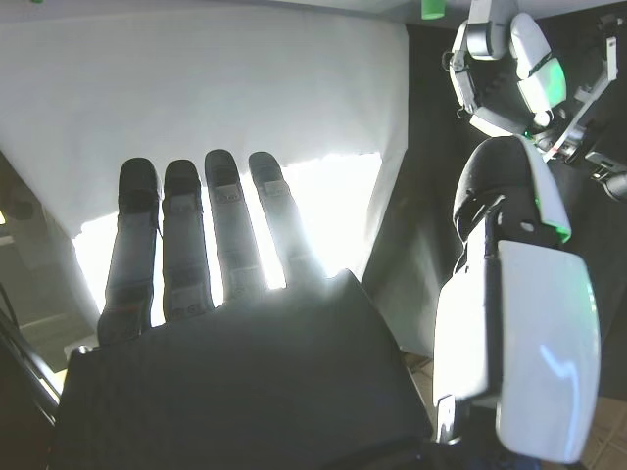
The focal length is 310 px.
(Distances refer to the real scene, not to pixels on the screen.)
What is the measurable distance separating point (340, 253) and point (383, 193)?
0.20 meters

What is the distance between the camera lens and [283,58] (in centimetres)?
52.0

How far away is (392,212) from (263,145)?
466 millimetres

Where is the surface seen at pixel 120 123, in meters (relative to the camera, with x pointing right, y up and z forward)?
(-0.266, 0.174, 0.413)

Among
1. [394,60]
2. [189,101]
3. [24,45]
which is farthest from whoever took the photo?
[394,60]

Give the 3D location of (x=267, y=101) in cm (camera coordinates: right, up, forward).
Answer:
(-8.2, 25.7, 52.9)

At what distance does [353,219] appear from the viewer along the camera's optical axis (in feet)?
2.67

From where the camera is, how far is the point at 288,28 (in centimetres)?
51.0

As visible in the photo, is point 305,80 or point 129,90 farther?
point 305,80

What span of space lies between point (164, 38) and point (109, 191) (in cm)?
22.3

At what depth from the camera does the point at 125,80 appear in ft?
1.31

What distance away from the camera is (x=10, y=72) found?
32.6 centimetres

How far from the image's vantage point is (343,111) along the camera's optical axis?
63.1 cm

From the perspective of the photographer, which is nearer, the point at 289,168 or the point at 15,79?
the point at 15,79

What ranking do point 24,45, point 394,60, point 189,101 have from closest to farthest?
point 24,45
point 189,101
point 394,60

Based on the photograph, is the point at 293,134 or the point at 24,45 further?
the point at 293,134

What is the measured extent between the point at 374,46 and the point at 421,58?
0.16 metres

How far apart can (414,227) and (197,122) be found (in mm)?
685

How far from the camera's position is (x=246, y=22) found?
466mm

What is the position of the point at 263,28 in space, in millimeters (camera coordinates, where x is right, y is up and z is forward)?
(-84, 355, 484)

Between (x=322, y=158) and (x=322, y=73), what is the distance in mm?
155

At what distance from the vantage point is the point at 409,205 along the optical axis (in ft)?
2.93

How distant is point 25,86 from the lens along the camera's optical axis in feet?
1.11
